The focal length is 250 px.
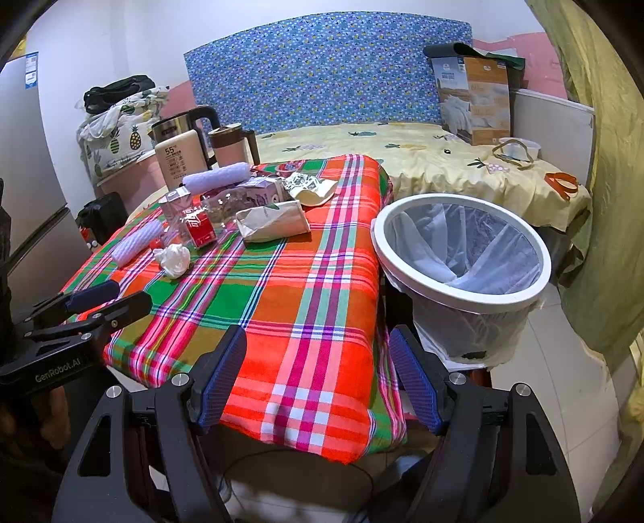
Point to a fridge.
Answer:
(28, 161)

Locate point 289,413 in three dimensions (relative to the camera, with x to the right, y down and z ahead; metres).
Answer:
(-0.017, 0.097, 0.144)

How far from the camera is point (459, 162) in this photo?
69.4cm

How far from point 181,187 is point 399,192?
0.564 m

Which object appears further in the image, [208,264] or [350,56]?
[350,56]

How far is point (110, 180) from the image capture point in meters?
0.993

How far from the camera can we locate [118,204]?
3.238ft

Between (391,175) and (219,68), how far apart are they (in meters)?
1.463

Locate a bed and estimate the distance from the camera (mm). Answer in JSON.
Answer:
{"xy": [403, 161], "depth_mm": 723}

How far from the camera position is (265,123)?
1433 mm

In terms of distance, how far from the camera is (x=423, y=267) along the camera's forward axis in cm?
39.8

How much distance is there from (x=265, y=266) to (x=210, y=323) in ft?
0.291

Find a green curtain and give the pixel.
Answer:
(604, 201)

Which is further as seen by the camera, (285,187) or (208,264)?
(285,187)

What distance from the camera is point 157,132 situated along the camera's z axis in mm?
484

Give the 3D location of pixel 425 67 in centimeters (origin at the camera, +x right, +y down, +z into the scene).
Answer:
(68.9, -124.3, 105.1)

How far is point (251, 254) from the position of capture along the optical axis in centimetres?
29.6

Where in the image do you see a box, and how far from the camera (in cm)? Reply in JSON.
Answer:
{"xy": [475, 101], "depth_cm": 82.7}

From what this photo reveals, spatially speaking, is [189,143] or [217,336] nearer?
[217,336]

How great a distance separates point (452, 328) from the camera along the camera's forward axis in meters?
0.217

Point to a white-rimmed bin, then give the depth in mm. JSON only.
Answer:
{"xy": [463, 258], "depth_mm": 382}

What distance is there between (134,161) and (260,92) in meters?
0.894
